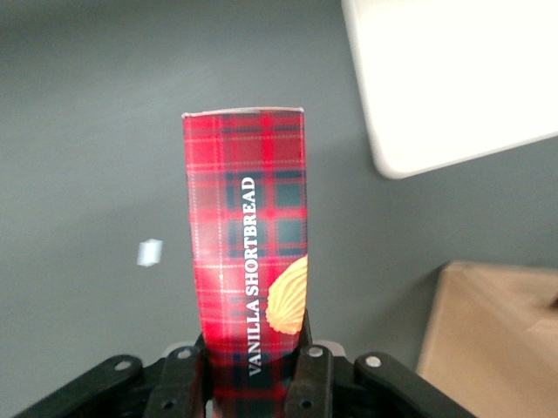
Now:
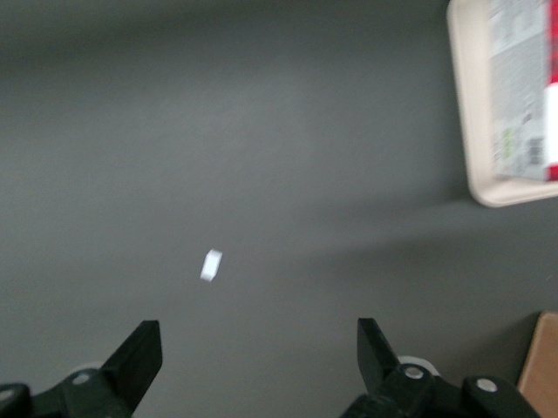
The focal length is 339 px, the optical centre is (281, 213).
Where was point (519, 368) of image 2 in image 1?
[428, 313]
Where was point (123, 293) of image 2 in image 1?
[65, 287]
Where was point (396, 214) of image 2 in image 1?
[315, 191]
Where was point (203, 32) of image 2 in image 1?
[109, 24]
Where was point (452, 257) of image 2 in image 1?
[368, 225]
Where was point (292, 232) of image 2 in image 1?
hidden
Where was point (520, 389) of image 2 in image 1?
[429, 329]
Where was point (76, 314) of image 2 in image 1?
[20, 313]
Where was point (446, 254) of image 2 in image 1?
[362, 223]
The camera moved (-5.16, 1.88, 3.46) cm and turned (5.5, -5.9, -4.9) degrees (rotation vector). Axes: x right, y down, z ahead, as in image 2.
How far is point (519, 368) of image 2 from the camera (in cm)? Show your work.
Match in image 1: (428, 313)
Lens distortion: small
Corrected for the turn = (428, 313) rotated by (-5.5, 5.9, 4.9) degrees = (466, 371)
Parallax in x = 466 - 519 = -53 px
Pixels from centre = 466 - 281 = 185 px
Depth = (focal length * move right - pixels from centre * move ahead) / parallax = (339 * (-5.16) - 185 * 3.46) / (-53) = (-1749.24 - 640.1) / (-53) = -2389.34 / (-53) = 45.1 cm
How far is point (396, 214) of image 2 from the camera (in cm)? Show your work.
Match in image 1: (315, 191)
Lens distortion: small
Corrected for the turn = (315, 191) rotated by (-5.5, 5.9, 4.9) degrees = (351, 228)
Parallax in x = 351 - 396 = -45 px
Pixels from centre = 351 - 281 = 70 px
Depth = (focal length * move right - pixels from centre * move ahead) / parallax = (339 * (-5.16) - 70 * 3.46) / (-45) = (-1749.24 - 242.2) / (-45) = -1991.44 / (-45) = 44.3 cm
